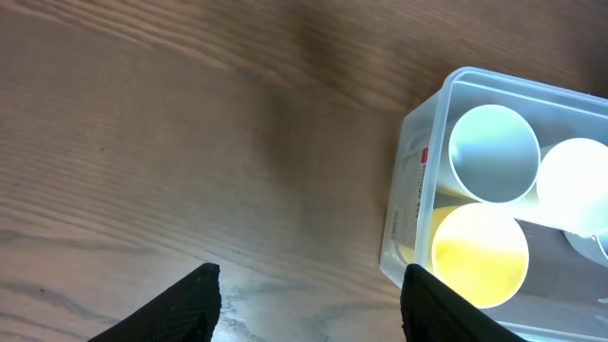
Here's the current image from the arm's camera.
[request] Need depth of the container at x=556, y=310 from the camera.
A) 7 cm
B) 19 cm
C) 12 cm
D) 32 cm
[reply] D
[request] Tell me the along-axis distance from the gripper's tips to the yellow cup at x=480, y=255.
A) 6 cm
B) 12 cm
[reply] B
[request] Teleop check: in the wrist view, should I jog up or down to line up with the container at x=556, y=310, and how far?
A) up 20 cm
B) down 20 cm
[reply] B
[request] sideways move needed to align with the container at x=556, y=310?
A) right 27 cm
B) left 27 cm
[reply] A
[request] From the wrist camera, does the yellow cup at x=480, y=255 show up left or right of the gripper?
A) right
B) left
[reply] A
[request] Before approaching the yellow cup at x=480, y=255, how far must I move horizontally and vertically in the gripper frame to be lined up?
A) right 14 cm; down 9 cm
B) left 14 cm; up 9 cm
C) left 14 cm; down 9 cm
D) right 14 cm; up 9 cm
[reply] A
